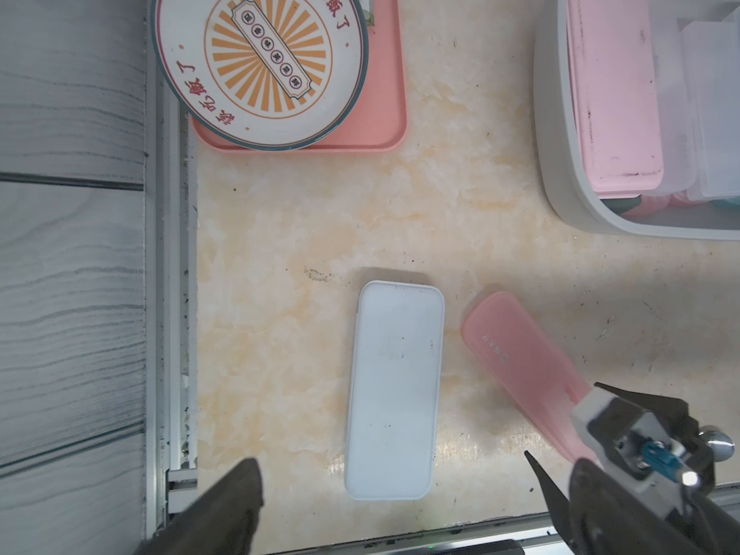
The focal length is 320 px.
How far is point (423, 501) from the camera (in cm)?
34.3
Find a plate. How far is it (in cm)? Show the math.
Pixel: (264, 55)
Edge pixels: (163, 68), (366, 68)
Span in pixels = 366 - 163 = 203 px
Real span ≈ 19.2 cm
Depth = focal length · real span / span in pixels = 320 · 19.2 / 203 = 30.3 cm
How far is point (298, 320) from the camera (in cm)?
33.3
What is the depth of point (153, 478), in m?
0.324
